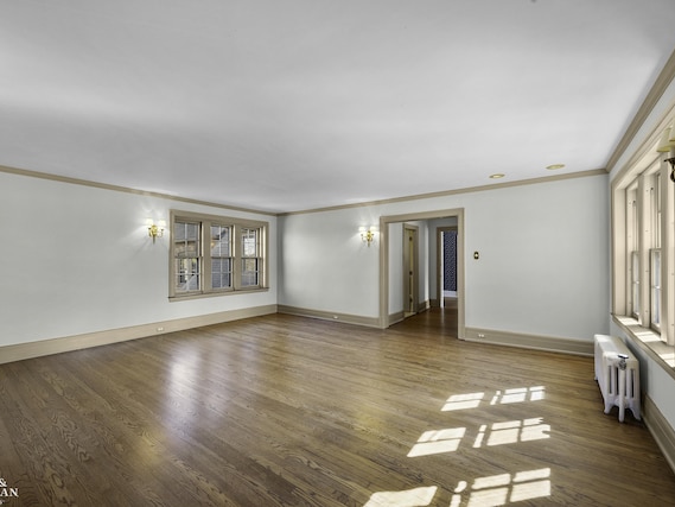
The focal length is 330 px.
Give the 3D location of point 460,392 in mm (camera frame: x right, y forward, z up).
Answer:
(1226, 3337, -1392)

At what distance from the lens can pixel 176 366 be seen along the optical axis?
397cm

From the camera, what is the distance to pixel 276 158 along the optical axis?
3.75 m

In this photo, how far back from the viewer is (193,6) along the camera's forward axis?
148 centimetres

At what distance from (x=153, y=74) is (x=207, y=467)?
2.52m

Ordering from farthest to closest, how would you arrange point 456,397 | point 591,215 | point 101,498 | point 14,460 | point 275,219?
point 275,219 > point 591,215 > point 456,397 > point 14,460 > point 101,498

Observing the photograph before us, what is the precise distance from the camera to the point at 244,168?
4111mm

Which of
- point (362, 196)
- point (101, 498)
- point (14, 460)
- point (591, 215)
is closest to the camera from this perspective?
point (101, 498)

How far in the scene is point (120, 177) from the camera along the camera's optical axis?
4.55 meters

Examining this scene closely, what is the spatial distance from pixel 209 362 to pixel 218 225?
3452 millimetres

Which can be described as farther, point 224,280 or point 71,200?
point 224,280

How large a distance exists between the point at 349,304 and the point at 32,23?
5975 mm

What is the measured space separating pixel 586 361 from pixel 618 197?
2.05 metres

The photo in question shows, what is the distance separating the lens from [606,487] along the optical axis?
1973mm

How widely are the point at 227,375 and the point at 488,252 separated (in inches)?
166

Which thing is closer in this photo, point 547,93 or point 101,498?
point 101,498

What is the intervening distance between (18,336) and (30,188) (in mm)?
1967

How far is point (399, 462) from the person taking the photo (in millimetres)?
2153

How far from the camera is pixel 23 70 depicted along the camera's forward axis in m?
1.95

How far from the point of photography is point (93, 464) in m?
2.04

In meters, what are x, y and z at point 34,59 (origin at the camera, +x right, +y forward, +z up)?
(-1.79, 1.84, 1.14)

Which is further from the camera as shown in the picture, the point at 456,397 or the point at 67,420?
the point at 456,397

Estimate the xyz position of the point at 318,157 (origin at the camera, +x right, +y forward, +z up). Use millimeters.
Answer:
(-229, 3733, 1101)
